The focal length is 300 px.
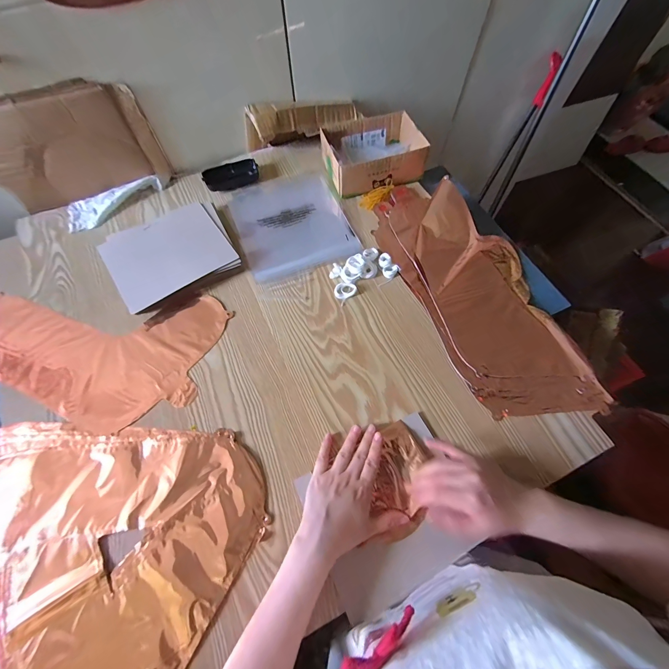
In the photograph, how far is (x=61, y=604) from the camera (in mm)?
339

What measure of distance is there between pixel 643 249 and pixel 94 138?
2.355 m

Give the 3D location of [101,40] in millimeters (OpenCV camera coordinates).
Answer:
(-363, -458, 469)

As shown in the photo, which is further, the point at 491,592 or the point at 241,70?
the point at 241,70

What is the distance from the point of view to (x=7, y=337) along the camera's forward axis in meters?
0.497

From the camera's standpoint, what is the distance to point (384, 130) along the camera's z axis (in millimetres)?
638

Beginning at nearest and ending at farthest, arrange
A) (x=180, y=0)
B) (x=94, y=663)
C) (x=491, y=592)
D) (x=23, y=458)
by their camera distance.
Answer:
1. (x=491, y=592)
2. (x=94, y=663)
3. (x=23, y=458)
4. (x=180, y=0)

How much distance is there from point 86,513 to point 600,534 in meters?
0.596

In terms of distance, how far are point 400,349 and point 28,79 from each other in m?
0.698

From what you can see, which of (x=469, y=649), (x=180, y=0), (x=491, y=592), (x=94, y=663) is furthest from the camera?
(x=180, y=0)

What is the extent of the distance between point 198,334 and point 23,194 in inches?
18.43

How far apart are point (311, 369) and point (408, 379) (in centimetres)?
14.7

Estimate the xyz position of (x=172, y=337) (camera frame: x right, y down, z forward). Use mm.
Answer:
(-263, 4, 489)

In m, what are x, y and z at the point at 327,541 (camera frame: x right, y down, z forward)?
(-0.008, 0.223, 0.324)

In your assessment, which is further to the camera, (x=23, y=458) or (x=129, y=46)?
(x=129, y=46)

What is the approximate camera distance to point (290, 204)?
1.974 feet

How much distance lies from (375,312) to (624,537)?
38.7 centimetres

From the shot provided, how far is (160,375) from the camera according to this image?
1.513ft

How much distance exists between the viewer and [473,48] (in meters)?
0.731

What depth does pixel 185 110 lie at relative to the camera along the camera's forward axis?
1.899 feet

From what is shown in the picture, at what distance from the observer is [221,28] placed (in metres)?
0.526

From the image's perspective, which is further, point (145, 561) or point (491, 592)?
point (145, 561)

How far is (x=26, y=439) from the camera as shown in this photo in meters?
0.421
